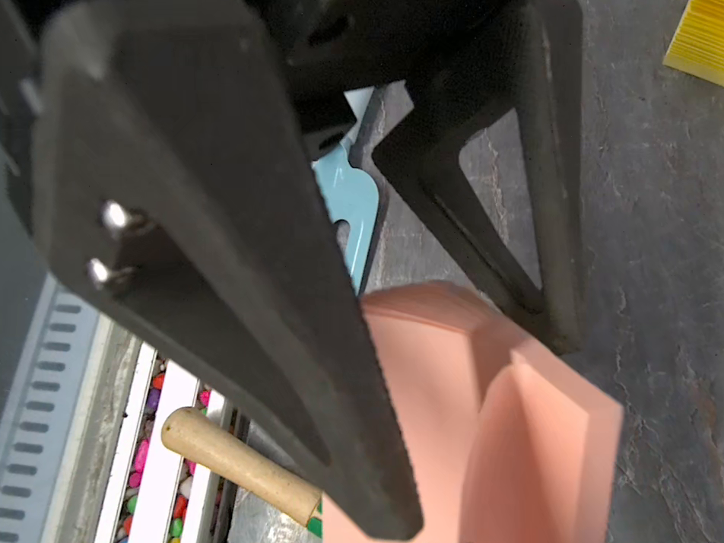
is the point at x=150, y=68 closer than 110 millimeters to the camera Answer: yes
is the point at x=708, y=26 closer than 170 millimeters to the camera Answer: no
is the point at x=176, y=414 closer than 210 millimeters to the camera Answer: no
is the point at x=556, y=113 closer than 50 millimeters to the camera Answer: no
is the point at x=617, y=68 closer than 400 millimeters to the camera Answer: yes
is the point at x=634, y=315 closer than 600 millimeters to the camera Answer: yes
